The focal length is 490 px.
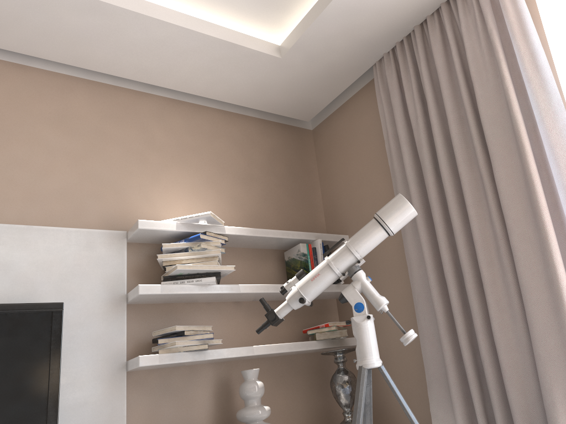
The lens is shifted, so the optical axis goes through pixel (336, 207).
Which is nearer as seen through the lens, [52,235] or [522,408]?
[522,408]

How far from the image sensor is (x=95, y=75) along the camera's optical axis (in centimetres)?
279

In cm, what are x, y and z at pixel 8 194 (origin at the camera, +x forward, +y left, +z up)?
(232, 156, 6)

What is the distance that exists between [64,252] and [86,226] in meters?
0.19

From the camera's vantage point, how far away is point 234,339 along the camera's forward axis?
2.72m

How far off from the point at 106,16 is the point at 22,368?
5.33 ft

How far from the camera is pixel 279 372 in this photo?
281 cm

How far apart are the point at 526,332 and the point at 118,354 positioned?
1843 millimetres

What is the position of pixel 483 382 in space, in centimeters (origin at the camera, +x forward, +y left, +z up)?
(214, -65, -77)

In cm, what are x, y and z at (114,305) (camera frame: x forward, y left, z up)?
(238, 108, -48)

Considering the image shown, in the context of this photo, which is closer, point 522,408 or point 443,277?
point 522,408

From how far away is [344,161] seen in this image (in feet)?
10.9

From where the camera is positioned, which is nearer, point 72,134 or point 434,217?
point 434,217

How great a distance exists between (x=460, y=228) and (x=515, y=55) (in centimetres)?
84

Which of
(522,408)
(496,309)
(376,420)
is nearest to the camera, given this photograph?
(522,408)

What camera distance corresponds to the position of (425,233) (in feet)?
8.08

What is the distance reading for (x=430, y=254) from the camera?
2423 millimetres

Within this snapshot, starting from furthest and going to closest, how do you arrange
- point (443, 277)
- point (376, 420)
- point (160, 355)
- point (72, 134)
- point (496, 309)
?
point (376, 420) > point (72, 134) > point (443, 277) > point (160, 355) > point (496, 309)

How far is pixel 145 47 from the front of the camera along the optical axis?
2.58 meters

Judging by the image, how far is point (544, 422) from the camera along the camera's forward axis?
5.98 feet

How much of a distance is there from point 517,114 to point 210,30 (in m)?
1.62

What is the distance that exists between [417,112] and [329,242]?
1016mm

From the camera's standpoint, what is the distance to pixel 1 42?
240 cm
